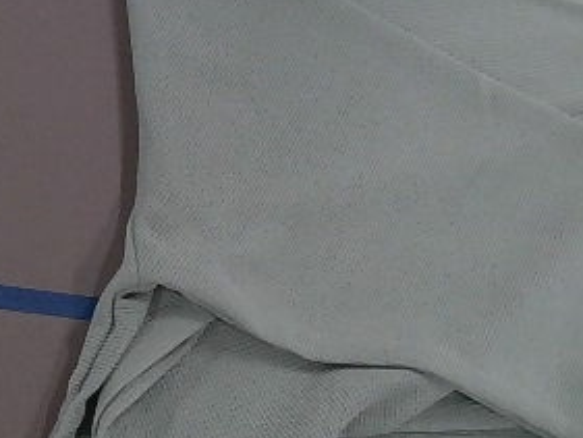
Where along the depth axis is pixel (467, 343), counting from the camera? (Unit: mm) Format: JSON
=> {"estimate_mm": 414}
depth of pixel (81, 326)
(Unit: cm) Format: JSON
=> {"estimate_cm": 37.4}
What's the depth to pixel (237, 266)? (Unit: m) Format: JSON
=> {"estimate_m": 0.401}
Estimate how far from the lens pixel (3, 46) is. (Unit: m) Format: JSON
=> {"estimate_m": 0.413}
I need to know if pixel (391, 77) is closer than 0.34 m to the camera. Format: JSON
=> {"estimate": false}
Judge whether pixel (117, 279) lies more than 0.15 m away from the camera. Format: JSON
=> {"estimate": true}
